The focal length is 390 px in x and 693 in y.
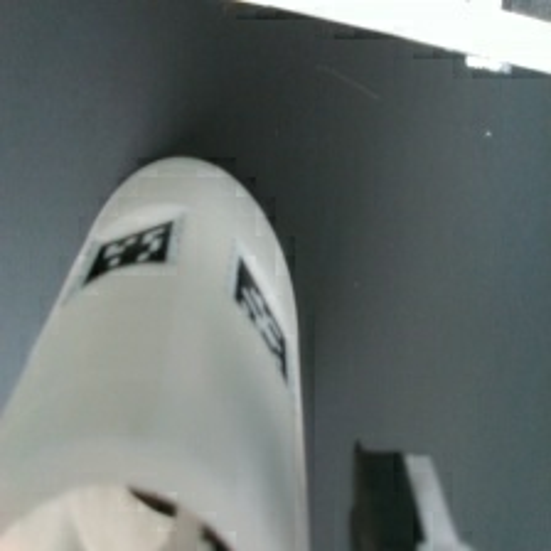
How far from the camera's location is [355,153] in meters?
0.16

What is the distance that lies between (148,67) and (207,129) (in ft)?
0.08

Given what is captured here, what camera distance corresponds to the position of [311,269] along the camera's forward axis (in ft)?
0.52

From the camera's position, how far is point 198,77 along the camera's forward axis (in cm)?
14.6

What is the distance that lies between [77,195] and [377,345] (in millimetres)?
124

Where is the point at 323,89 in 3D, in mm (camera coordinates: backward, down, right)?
(-152, -40, 17)

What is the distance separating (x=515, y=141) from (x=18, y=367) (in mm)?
207

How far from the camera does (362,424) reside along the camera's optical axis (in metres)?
0.17

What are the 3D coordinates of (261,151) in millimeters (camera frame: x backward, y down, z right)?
(-152, -26, -7)

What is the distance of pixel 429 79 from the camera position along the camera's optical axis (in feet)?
0.51

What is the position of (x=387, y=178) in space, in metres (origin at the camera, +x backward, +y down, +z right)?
(-0.159, -0.021, 0.044)

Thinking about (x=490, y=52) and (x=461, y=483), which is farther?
(x=461, y=483)

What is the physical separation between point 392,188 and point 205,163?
75 millimetres

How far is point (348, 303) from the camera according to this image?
0.536 feet

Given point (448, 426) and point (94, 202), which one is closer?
point (94, 202)

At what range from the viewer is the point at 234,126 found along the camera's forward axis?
0.491 ft

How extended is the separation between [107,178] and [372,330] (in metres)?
0.11

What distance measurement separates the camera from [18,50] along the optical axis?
0.453 ft

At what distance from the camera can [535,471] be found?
18.3 cm

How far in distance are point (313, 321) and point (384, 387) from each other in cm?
3.7
